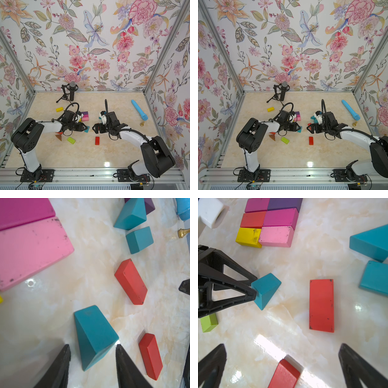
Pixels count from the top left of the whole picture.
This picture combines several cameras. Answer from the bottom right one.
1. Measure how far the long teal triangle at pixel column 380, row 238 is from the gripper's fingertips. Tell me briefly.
That's about 5.5 in.
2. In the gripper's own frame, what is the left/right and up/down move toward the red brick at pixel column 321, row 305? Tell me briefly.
Move 1.9 in to the right and 0.1 in up.
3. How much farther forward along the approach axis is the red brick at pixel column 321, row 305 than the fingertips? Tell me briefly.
Still 2.3 in.
